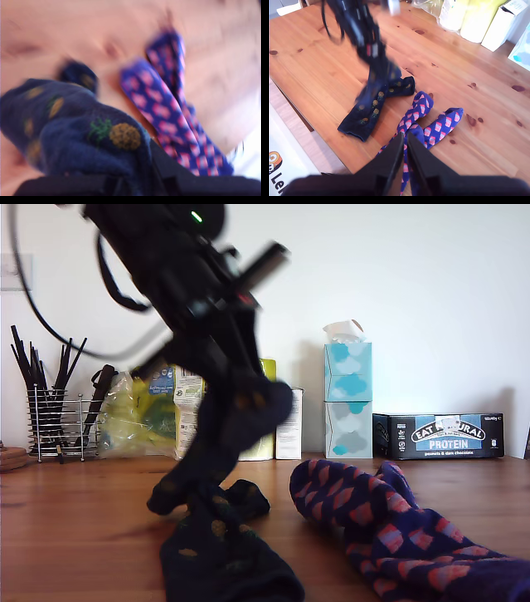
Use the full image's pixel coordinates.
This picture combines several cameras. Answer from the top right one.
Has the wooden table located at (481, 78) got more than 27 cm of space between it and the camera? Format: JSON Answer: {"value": true}
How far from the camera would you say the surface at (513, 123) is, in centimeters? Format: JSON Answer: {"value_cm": 50.3}
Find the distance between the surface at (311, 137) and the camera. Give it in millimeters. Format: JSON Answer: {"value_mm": 1191}
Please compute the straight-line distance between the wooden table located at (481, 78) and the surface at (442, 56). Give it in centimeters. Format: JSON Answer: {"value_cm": 15.2}
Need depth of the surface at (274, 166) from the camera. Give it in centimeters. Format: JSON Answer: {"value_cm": 38.4}
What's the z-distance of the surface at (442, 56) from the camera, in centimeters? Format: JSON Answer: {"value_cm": 65.8}
